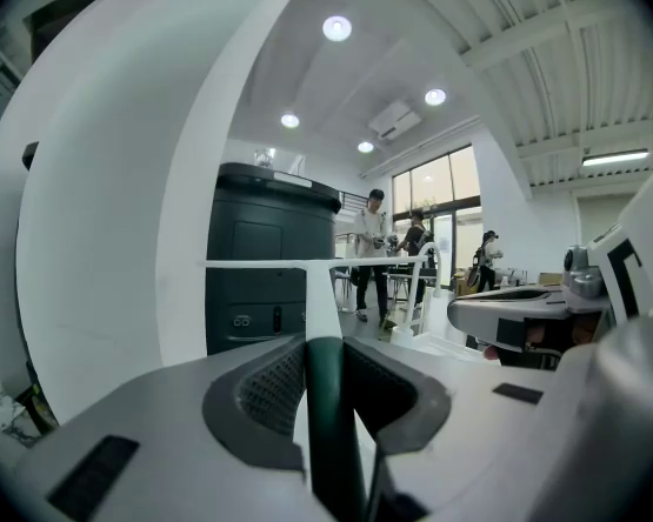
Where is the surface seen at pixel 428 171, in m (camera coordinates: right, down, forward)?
(3.418, -2.942, 5.017)

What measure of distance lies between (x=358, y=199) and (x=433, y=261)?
4.570 metres

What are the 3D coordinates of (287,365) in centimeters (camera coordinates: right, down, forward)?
(-2.0, 5.4, 8.4)

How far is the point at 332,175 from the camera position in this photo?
581.4 centimetres

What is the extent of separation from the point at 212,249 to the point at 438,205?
5.964 m

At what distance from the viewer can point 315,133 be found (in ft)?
16.349

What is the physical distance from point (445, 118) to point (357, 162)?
10.815 feet

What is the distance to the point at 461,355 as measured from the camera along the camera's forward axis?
45.2 cm

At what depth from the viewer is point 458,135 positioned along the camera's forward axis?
349.9cm

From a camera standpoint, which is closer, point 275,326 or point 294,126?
point 275,326

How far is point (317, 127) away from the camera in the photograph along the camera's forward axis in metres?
4.675

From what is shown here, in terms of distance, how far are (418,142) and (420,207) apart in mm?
2056

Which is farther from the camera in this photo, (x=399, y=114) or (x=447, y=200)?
(x=447, y=200)

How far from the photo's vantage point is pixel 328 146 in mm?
5414

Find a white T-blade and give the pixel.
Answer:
[331,447]

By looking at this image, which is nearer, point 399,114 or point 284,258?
point 284,258

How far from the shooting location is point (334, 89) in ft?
10.970

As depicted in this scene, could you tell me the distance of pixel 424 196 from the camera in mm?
5240
